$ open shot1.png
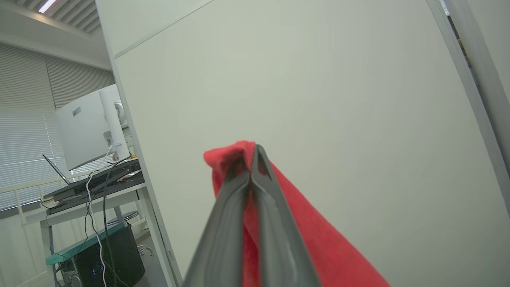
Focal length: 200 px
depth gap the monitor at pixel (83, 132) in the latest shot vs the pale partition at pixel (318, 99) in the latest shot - 19 inches.
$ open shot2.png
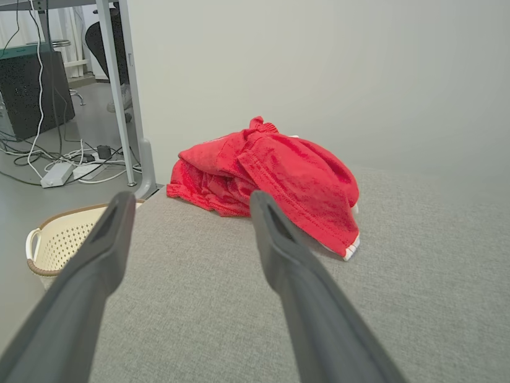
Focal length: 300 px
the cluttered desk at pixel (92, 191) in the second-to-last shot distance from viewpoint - 35 inches.
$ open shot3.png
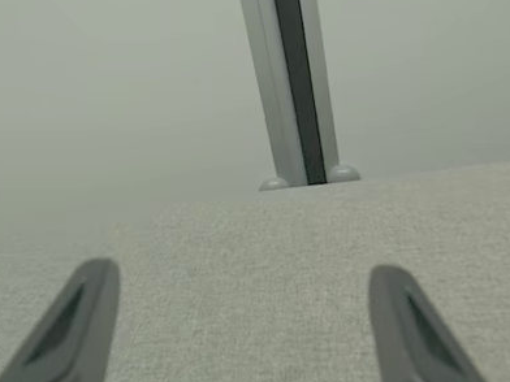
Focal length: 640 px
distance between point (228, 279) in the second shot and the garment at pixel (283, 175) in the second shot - 5 inches.
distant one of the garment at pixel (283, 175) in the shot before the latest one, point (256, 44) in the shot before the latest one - Point (256, 44) in the shot before the latest one.
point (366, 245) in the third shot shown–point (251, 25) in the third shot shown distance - 16 inches.
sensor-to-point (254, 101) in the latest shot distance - 29 inches.
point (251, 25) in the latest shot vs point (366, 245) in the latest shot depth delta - 14 inches.
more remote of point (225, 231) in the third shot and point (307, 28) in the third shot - Point (307, 28) in the third shot.
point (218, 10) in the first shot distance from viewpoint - 24 inches.
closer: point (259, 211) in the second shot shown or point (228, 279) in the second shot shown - Point (259, 211) in the second shot shown.
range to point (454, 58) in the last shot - 27 inches.
